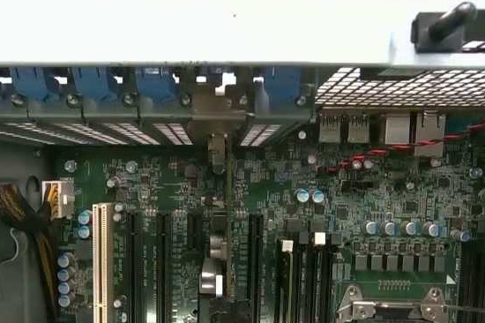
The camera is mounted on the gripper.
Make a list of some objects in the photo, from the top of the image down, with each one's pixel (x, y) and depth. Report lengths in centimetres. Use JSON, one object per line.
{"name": "blue plastic clip", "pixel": [96, 84], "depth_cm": 11.2}
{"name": "blue plastic clip", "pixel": [157, 84], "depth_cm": 11.2}
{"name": "blue plastic clip", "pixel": [40, 85], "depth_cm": 11.3}
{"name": "blue plastic clip", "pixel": [281, 85], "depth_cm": 11.1}
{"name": "blue silver capacitor", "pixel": [302, 195], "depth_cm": 22.5}
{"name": "blue silver capacitor", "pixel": [317, 196], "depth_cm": 22.6}
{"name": "blue silver capacitor", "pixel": [85, 218], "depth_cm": 22.9}
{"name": "blue silver capacitor", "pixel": [84, 232], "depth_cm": 23.0}
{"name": "blue silver capacitor", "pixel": [66, 259], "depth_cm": 23.2}
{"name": "blue silver capacitor", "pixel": [63, 274], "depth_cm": 23.2}

